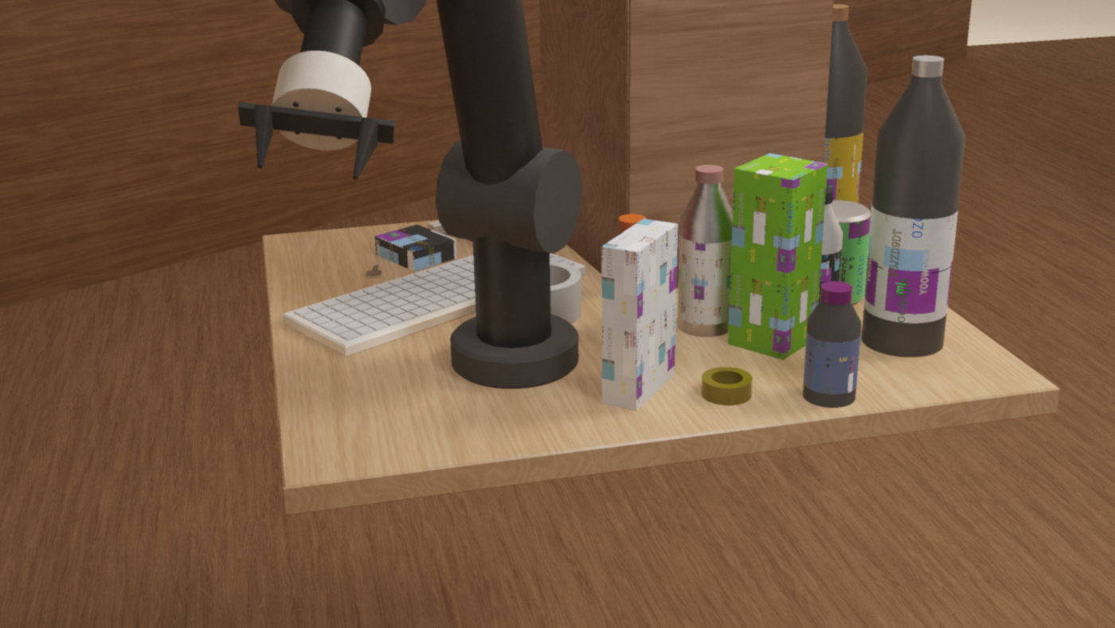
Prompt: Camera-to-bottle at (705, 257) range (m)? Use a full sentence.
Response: The image puts the bottle at (705, 257) at a depth of 1.42 m.

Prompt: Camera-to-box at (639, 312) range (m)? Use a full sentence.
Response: The image puts the box at (639, 312) at a depth of 1.25 m.

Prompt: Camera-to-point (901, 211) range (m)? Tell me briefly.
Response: The image puts point (901, 211) at a depth of 1.34 m.

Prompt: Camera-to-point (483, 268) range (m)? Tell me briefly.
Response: The image puts point (483, 268) at a depth of 1.33 m.

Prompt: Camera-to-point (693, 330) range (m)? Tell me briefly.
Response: The image puts point (693, 330) at a depth of 1.45 m.

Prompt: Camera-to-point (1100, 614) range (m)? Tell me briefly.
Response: The image puts point (1100, 614) at a depth of 2.17 m.

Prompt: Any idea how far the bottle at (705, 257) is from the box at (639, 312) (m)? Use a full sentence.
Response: Going straight from the bottle at (705, 257) to the box at (639, 312) covers 0.19 m.

